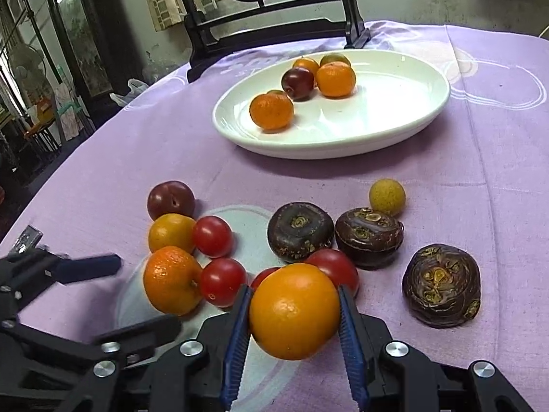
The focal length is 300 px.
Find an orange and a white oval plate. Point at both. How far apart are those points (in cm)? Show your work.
Orange: pixel (294, 312), depth ≈ 9.6 cm
White oval plate: pixel (399, 95), depth ≈ 30.1 cm
Offset across the image ≈ 20.7 cm
Depth offset = 30.1 - 9.6 = 20.5 cm
Straight-line distance = √(offset across the image² + depth offset²) = √(20.7² + 20.5²) = 29.1 cm
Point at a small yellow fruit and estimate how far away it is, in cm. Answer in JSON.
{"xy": [385, 195], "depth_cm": 18.6}
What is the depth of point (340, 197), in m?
0.220
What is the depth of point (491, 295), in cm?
13.8
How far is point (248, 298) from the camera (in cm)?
10.9
